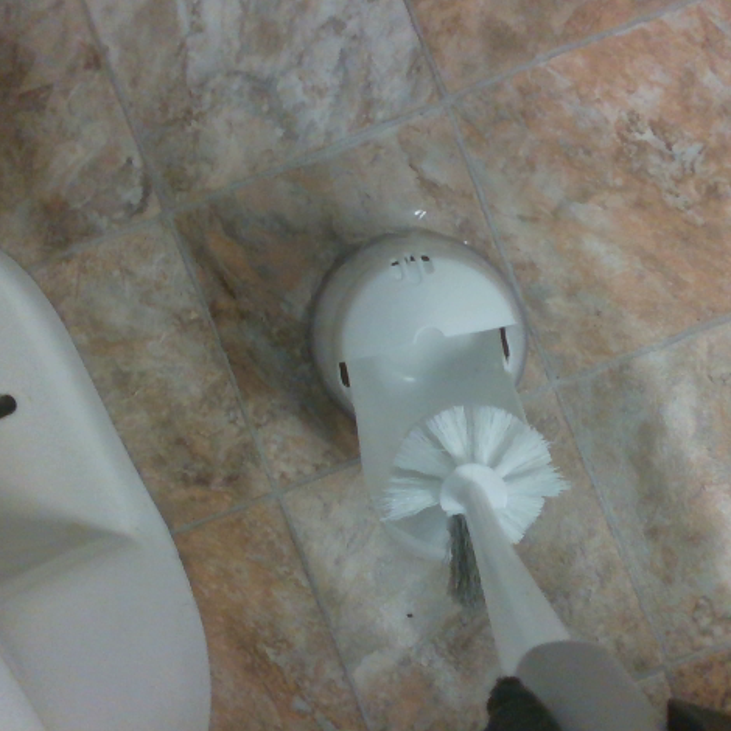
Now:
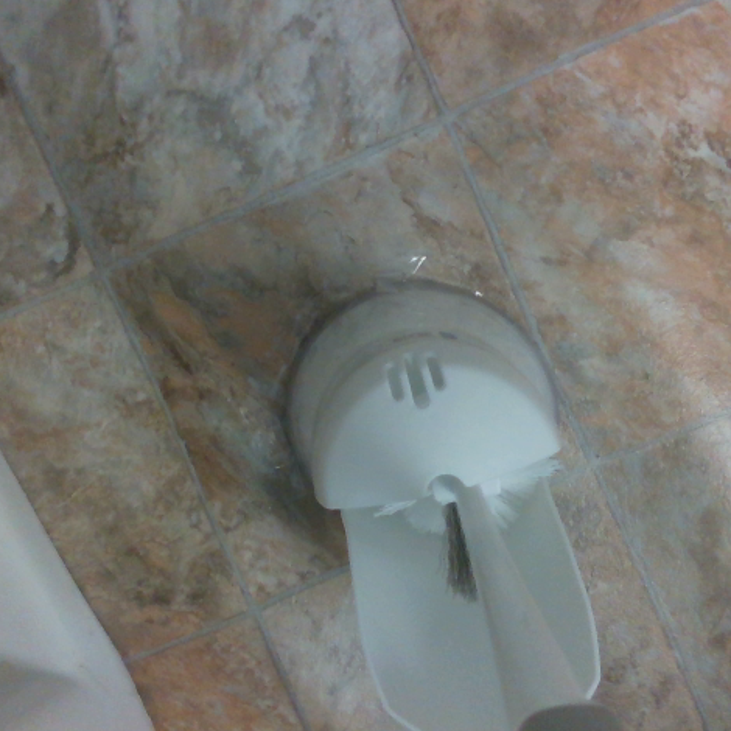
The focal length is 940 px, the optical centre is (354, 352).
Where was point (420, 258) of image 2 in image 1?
[421, 213]
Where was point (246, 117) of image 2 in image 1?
[288, 94]
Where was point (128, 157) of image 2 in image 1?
[193, 123]
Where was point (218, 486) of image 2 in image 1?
[252, 390]
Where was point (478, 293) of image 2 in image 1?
[466, 242]
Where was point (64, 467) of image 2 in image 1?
[129, 370]
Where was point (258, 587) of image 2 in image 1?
[281, 474]
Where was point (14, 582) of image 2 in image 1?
[86, 455]
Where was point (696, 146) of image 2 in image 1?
[641, 131]
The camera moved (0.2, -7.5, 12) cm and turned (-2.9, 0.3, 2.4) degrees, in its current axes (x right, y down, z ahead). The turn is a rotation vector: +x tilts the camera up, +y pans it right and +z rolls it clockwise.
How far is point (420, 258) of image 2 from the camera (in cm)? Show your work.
Match in image 1: (421, 213)
Lens distortion: small
Corrected for the turn = (421, 213) rotated by (2.9, -0.3, -2.4) degrees = (410, 161)
Parallax in y = 161 - 258 = -97 px
Pixels from centre = 161 - 352 = -191 px
Depth = (focal length · move down - pixels from centre · move ahead) / parallax = (940 · (-7.5) - (-191) · 12) / (-97) = (-7050 - (-2292)) / (-97) = -4758 / (-97) = 49.1 cm
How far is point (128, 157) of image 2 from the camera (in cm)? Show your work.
Match in image 1: (193, 123)
Lens distortion: small
Corrected for the turn = (193, 123) rotated by (2.9, -0.3, -2.4) degrees = (175, 79)
Parallax in y = 79 - 157 = -78 px
Pixels from centre = 79 - 352 = -273 px
Depth = (focal length · move down - pixels from centre · move ahead) / parallax = (940 · (-7.5) - (-273) · 12) / (-78) = (-7050 - (-3276)) / (-78) = -3774 / (-78) = 48.4 cm
